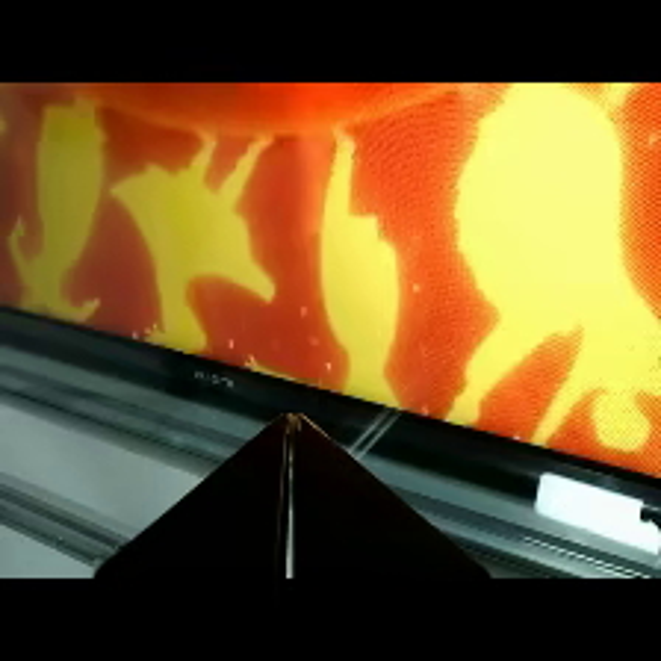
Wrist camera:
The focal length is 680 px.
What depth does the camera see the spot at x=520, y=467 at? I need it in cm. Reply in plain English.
The z-distance from the camera to the spot at x=520, y=467 is 30.9 centimeters.
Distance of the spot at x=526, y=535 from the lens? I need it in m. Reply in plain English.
Along the camera's viewing axis, the spot at x=526, y=535 is 0.317 meters out.
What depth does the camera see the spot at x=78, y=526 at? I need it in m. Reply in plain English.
The estimated depth of the spot at x=78, y=526 from the camera is 0.505 meters.
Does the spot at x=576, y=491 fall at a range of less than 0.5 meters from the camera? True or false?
true
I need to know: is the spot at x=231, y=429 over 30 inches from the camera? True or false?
false
